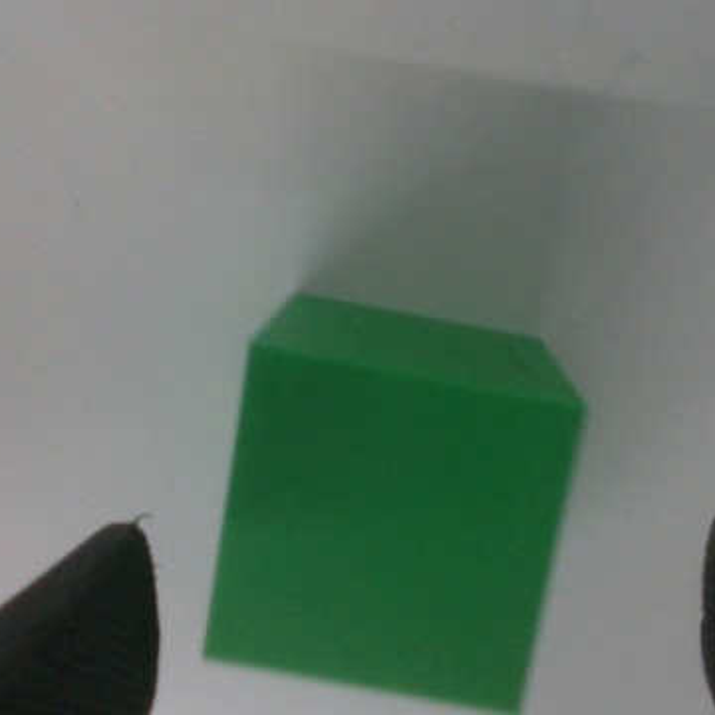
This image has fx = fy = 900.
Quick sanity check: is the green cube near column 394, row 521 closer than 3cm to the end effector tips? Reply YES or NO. YES
